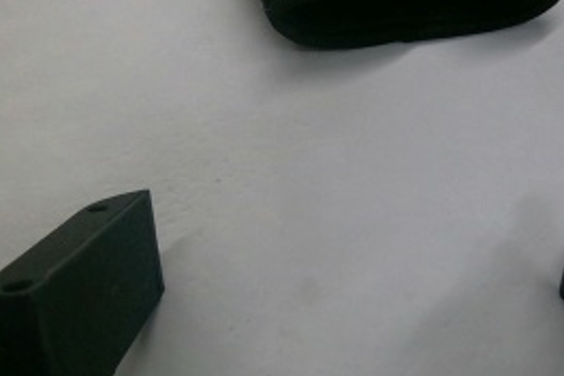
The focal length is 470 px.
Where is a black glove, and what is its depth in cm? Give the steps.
Pixel: (404, 3)
Edges: (265, 11), (545, 11)
Span in the image = 545 − 265 = 280 px
Physical span ≈ 8.4 cm
Distance = focal length × physical span ÷ span in the image = 470 × 8.4 ÷ 280 = 14.1 cm
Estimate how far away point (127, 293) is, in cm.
7.9
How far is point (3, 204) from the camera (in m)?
0.107
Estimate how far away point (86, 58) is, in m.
0.128
